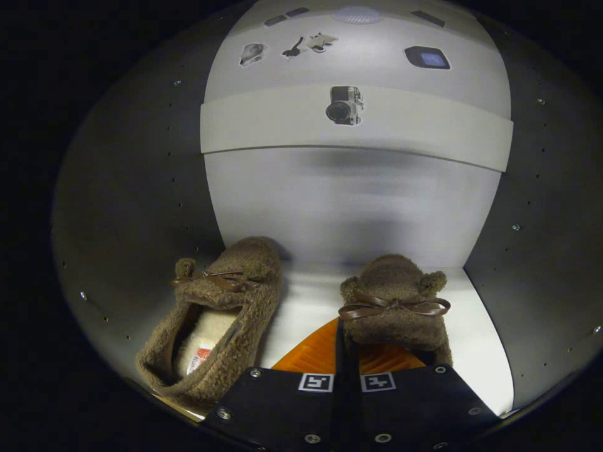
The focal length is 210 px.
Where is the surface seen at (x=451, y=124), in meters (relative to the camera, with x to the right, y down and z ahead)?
(0.131, -0.114, 0.131)

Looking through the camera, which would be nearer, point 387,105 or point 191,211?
point 387,105

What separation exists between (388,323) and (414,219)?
0.143m

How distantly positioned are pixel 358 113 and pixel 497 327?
0.932ft

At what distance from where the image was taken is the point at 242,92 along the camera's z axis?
164 mm

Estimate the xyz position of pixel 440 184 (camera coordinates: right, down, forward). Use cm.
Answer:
(13.4, -5.0, 16.6)

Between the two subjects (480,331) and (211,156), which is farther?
(211,156)

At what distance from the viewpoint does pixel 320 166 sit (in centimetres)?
19.1

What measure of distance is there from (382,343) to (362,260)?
16.1cm

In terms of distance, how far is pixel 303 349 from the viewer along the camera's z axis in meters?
0.093

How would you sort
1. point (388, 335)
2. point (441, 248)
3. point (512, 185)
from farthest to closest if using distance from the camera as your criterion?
point (441, 248) → point (512, 185) → point (388, 335)

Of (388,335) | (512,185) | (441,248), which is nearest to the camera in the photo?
(388,335)

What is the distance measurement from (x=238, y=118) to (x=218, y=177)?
0.265ft

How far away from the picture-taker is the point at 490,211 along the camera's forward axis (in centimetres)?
15.9

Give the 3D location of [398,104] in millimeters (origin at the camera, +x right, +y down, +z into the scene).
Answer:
(78, -128, 138)

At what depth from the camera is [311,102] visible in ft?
0.521

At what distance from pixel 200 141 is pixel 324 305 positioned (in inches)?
10.04

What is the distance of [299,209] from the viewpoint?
0.731ft

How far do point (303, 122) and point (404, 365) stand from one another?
219 mm

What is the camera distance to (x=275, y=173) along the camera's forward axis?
206 millimetres

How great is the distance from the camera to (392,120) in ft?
0.488

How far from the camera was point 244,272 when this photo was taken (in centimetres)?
16.8
